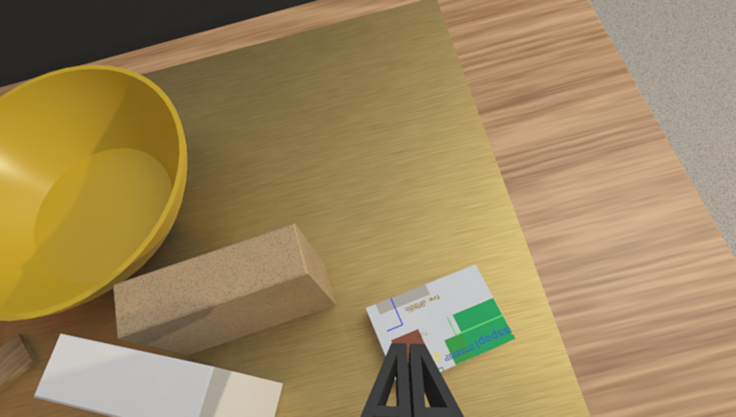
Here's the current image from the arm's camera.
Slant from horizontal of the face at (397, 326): 9°
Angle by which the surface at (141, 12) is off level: 90°
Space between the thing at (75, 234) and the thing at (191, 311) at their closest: 0.3 in
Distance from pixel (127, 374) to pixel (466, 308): 6.2 in
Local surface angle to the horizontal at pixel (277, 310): 90°
